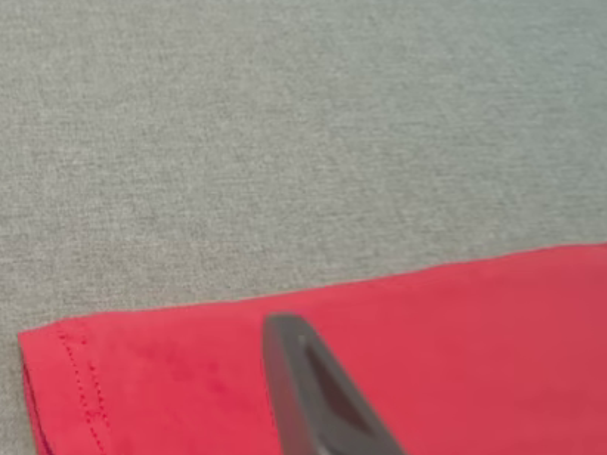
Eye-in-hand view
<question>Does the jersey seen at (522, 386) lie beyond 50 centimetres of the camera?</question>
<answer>No</answer>
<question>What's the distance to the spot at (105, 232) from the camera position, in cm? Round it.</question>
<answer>22 centimetres</answer>
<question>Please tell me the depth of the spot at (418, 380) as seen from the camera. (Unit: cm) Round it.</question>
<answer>22 centimetres</answer>
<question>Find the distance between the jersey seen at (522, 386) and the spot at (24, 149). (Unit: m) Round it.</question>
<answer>0.17 metres</answer>
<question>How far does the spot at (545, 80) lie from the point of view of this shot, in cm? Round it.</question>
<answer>33 centimetres</answer>
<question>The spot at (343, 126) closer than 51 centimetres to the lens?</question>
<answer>Yes</answer>
